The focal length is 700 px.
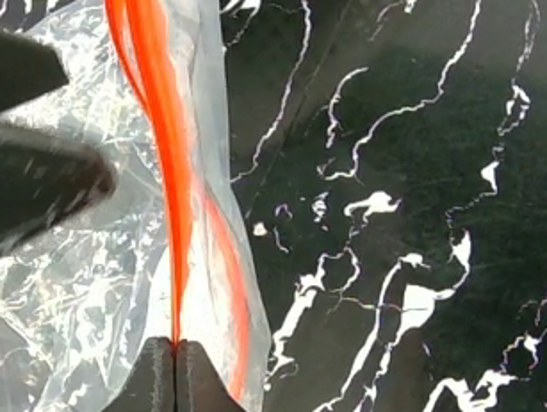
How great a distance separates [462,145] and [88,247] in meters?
0.186

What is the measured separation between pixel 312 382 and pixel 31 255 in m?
0.168

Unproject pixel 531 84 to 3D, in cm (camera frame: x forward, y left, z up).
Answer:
(30.9, -10.6, 4.9)

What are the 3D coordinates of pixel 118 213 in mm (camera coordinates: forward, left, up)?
(351, 79, -4)

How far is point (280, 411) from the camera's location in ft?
1.012

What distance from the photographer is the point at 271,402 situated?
0.311m

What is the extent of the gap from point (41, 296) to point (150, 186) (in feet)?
0.282

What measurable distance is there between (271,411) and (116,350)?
0.084 metres

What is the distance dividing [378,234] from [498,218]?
0.159 feet

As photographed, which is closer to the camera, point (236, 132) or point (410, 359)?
point (410, 359)

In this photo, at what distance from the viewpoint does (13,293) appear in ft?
1.198

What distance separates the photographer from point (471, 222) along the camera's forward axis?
0.994 feet

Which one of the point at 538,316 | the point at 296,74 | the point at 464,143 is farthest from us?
the point at 296,74

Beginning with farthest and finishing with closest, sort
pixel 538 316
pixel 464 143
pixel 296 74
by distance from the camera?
pixel 296 74, pixel 464 143, pixel 538 316

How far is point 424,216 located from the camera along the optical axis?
0.309 metres

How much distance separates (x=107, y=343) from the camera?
0.339 m

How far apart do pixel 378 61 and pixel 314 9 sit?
0.044 meters

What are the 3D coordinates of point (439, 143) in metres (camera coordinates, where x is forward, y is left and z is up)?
(0.315, -0.070, 0.026)

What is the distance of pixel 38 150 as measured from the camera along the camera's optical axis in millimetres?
141

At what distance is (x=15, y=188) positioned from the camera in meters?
0.143

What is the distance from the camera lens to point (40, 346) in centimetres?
35.3

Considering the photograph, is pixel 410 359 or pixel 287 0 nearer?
pixel 410 359
